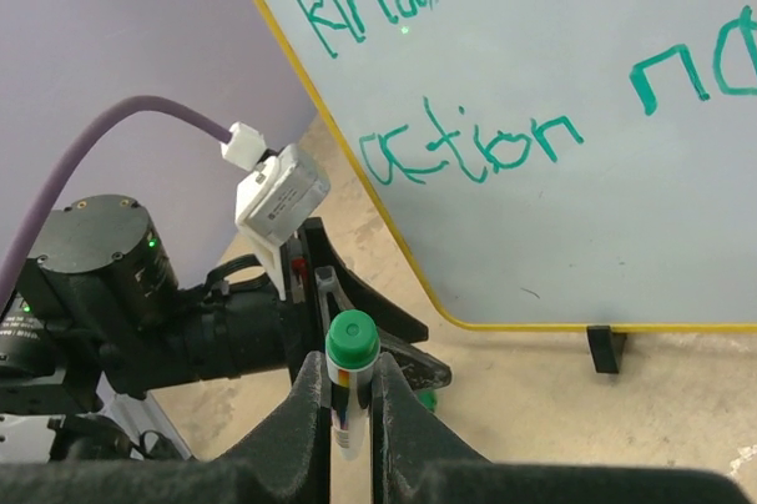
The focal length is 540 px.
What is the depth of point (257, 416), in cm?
54.5
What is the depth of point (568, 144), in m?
0.257
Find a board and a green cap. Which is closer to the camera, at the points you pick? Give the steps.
Board: at (607, 150), depth ≈ 24.8 cm
Green cap: at (354, 331), depth ≈ 10.8 cm
Comparison: 10.8 < 24.8
Answer: green cap
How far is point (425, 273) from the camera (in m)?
0.380
